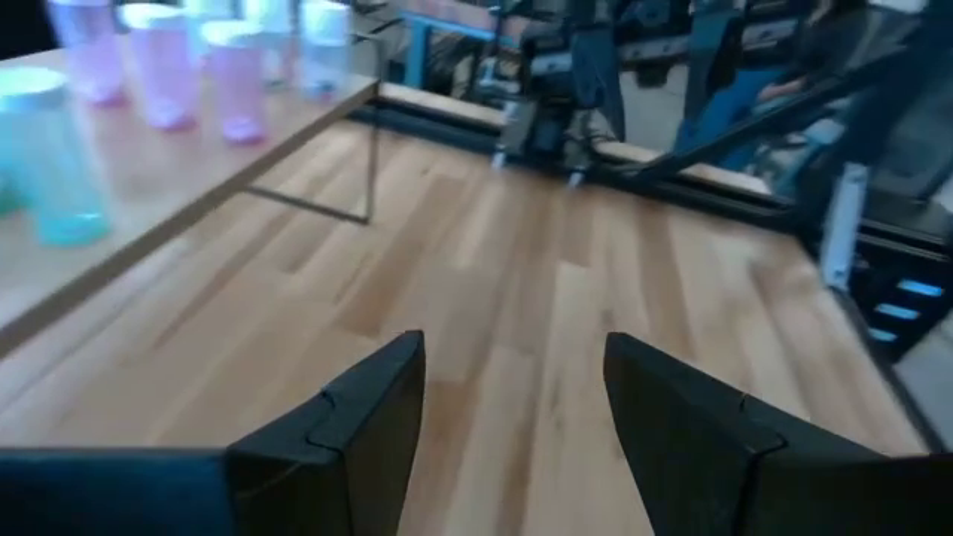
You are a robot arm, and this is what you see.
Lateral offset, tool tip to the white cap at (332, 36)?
Left by 114mm.
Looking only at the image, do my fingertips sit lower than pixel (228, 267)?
Yes.
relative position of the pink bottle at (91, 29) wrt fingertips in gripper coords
Left by 221mm, up by 91mm, forward by 191mm.
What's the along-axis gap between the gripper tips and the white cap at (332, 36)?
276mm.
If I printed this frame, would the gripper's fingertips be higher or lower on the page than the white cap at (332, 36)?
Lower.
